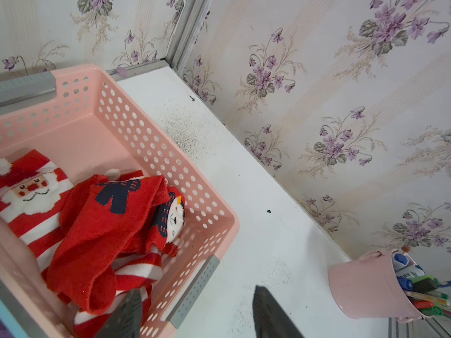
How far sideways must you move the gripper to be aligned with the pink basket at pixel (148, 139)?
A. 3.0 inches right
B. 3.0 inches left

B.

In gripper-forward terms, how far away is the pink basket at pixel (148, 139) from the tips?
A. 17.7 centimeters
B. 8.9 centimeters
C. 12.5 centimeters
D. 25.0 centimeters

D.

